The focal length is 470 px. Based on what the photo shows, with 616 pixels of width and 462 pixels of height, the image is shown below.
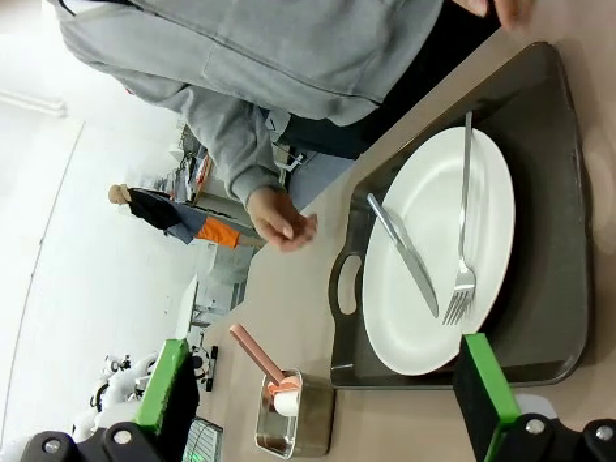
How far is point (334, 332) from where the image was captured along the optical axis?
2.250 ft

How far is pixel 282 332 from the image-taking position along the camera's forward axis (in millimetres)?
907

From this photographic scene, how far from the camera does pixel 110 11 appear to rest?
57.7cm

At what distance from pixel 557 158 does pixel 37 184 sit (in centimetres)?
549.9

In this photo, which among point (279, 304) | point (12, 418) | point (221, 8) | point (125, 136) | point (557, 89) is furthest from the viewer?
point (125, 136)

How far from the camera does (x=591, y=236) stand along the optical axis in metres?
0.303

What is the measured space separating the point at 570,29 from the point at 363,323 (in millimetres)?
416

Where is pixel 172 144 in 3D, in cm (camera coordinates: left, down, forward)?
(165.0, -104.6, 554.7)

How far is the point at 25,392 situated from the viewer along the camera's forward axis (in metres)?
4.204

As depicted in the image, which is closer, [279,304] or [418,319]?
[418,319]

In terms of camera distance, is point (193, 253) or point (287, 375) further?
point (193, 253)

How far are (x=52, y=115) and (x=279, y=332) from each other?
207.49 inches

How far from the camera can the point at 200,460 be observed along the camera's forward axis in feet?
7.376

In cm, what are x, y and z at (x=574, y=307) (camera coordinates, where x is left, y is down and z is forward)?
(-18.9, 5.6, 29.8)

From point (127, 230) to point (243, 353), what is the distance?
174.50 inches

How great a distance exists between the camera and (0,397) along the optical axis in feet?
13.272

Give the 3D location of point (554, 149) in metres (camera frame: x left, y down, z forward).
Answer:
(-0.204, -0.068, 0.353)

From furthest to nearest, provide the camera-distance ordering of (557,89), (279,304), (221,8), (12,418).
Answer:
1. (12,418)
2. (279,304)
3. (221,8)
4. (557,89)

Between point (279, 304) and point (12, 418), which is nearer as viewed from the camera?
point (279, 304)

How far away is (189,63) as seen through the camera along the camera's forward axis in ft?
2.138

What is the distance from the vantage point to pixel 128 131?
17.600 ft

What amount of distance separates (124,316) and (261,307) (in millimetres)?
4383

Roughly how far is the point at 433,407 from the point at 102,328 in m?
5.068
